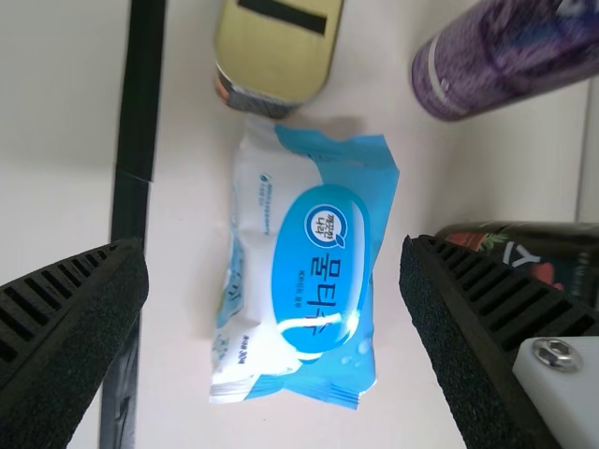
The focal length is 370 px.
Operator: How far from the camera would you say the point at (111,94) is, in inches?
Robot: Close to 7.6 in.
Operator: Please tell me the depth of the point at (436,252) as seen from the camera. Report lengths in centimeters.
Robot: Around 10.3 cm.
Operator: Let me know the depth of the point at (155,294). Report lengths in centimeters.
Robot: 20.4 cm.
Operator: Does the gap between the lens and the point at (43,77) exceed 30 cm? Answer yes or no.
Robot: No
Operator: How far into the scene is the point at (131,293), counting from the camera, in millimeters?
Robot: The point at (131,293) sits about 104 mm away.
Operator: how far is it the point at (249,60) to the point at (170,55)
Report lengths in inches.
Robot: The distance is about 2.4 in.
